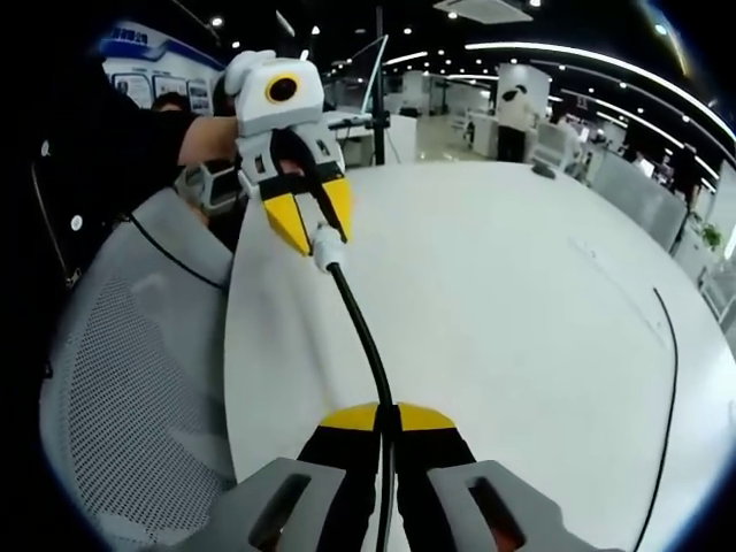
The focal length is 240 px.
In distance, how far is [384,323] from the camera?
24.2cm

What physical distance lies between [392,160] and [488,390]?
1.816 m

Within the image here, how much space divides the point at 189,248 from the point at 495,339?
0.389m

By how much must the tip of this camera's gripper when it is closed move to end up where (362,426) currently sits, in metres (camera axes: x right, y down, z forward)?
(-0.009, -0.009, -0.045)

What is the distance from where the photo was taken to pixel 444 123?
421.0cm

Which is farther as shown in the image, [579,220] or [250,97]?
[579,220]

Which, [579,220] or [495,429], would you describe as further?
[579,220]

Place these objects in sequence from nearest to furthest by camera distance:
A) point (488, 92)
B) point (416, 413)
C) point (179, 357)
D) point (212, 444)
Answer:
point (416, 413) < point (212, 444) < point (179, 357) < point (488, 92)

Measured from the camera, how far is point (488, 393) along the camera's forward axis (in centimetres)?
18.1

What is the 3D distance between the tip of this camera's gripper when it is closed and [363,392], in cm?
7.2

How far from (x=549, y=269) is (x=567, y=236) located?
161mm

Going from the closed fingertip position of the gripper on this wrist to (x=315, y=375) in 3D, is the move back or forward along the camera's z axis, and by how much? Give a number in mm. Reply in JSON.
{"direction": "forward", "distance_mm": 76}

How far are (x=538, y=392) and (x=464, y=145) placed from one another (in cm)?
470.0

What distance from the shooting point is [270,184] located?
6.20 inches

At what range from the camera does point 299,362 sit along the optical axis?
211 millimetres

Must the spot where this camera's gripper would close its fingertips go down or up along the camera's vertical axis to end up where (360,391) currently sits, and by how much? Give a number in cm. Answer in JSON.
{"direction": "down", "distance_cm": 2.8}

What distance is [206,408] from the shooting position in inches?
6.85

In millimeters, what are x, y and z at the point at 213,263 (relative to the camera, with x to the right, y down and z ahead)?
(-238, -31, 295)

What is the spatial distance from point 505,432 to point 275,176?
27.5 cm

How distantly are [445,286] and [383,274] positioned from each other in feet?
0.250

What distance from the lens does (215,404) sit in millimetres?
188

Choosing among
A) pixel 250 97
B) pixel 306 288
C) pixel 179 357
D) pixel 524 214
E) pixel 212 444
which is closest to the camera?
pixel 250 97

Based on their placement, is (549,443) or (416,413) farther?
(549,443)

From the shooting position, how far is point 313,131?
178mm

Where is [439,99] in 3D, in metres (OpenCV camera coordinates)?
(1.435, -4.252, 4.236)

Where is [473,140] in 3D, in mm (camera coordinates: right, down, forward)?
(1670, -2512, 3454)

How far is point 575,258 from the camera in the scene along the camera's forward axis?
317 millimetres
